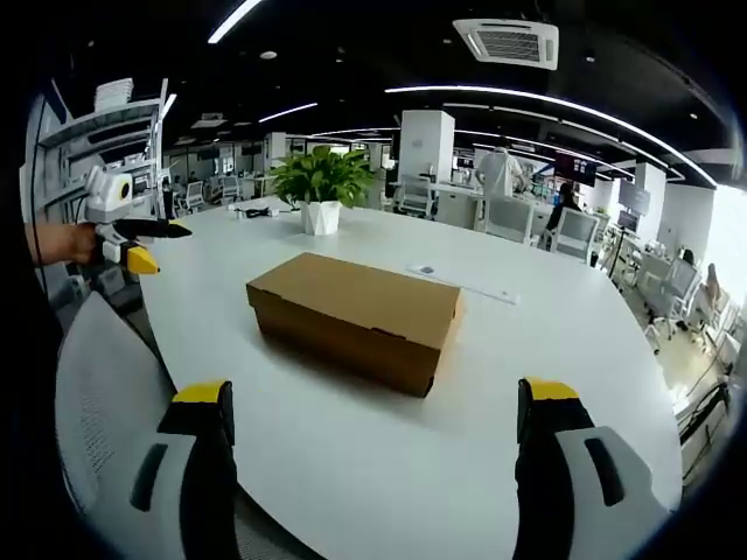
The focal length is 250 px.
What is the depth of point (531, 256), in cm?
82.0
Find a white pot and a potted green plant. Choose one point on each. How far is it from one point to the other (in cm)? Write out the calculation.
White pot: pixel (320, 216), depth ≈ 84.7 cm
Potted green plant: pixel (322, 180), depth ≈ 76.3 cm
Gap in the image plane ≈ 10.7 cm
Depth gap = 84.7 - 76.3 = 8.4 cm
Distance = √(gap in the image plane² + depth gap²) = √(10.7² + 8.4²) = 13.6 cm
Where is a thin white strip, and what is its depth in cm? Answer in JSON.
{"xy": [309, 105], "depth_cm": 459.1}
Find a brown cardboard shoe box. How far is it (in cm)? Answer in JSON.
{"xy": [382, 323], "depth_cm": 28.2}
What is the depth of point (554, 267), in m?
0.732
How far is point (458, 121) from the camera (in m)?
5.309
